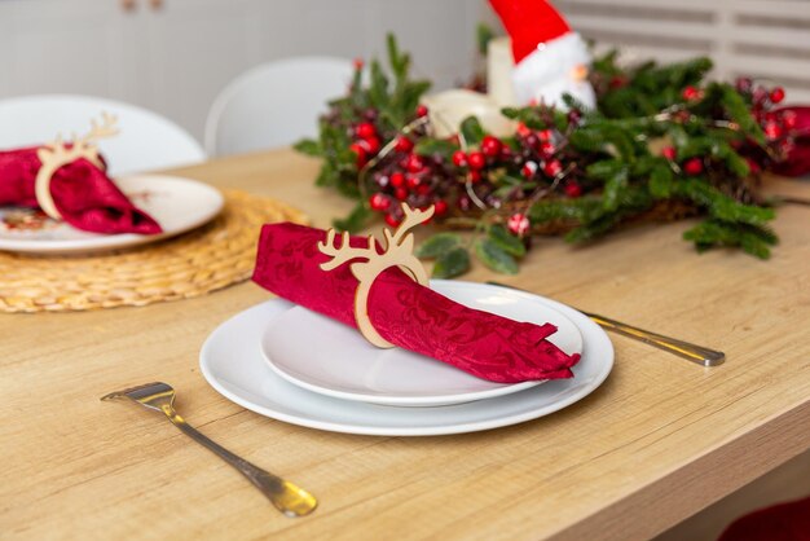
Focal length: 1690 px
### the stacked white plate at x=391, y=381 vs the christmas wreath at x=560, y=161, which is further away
The christmas wreath

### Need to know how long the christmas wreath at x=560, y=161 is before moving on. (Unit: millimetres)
428 mm

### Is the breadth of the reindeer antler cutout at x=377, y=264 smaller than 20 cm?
Yes

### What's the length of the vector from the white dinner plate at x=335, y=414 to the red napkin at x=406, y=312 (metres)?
0.096 m

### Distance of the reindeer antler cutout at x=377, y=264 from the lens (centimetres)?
114.5 cm

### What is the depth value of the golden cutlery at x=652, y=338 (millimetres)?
1196 mm

